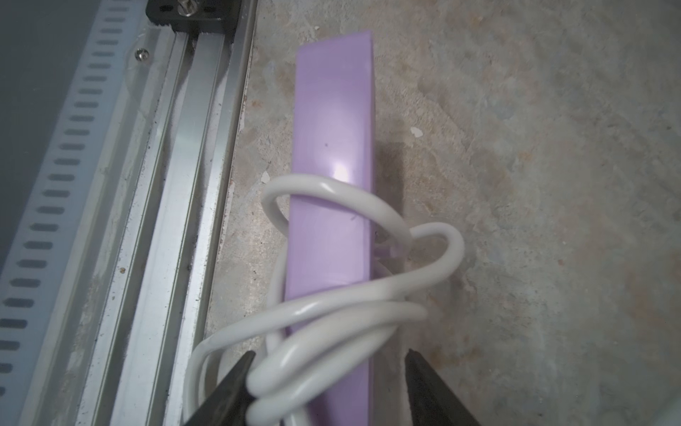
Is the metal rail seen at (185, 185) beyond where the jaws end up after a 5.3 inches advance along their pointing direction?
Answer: No.
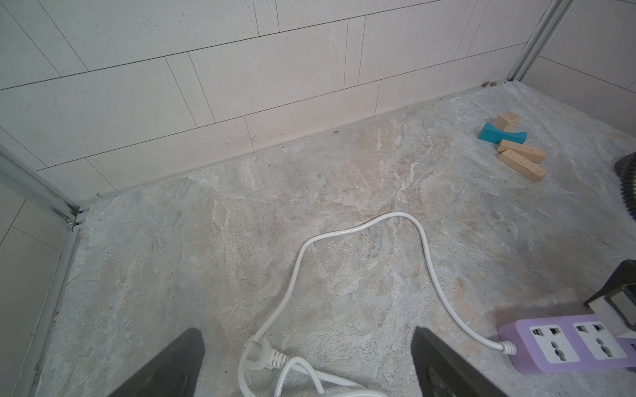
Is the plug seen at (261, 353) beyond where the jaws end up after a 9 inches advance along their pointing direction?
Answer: No.
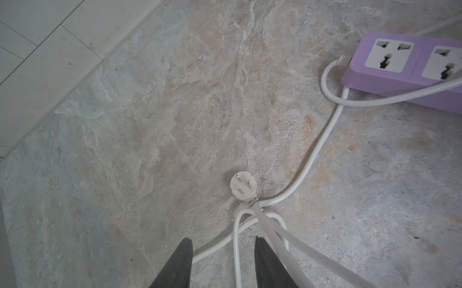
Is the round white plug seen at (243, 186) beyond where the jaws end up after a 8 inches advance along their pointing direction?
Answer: No.
